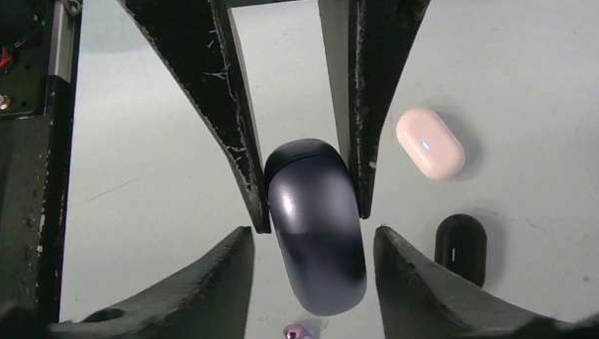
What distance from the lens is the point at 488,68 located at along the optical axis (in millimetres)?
380

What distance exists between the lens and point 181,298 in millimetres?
83

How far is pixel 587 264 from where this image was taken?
1.083ft

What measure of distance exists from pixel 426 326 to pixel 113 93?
1.378ft

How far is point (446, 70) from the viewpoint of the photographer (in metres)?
0.385

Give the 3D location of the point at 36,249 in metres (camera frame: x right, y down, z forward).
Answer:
(-0.245, 0.075, 0.401)

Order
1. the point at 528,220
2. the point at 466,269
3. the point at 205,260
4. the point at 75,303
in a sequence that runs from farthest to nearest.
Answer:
the point at 75,303 → the point at 528,220 → the point at 466,269 → the point at 205,260

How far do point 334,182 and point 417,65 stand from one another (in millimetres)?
297

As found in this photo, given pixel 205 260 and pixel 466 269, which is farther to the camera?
pixel 466 269

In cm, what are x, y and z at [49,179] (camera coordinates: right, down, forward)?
(-24.1, 1.0, 41.7)

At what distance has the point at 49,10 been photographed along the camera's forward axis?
17.98 inches

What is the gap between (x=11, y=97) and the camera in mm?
436

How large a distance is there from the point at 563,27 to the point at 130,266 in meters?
0.448

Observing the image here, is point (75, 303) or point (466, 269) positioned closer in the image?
point (466, 269)

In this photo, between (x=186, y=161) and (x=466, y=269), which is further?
(x=186, y=161)

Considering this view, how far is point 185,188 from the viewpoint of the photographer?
1.299 feet

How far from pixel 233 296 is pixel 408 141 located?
10.79 inches

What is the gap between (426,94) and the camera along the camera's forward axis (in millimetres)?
383

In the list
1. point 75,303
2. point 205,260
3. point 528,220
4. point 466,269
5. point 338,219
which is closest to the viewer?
point 205,260

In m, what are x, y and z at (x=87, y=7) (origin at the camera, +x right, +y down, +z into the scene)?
(-0.222, -0.169, 0.459)

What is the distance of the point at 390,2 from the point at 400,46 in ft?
0.041

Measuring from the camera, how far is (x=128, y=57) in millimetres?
437

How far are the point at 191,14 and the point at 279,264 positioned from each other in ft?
0.984
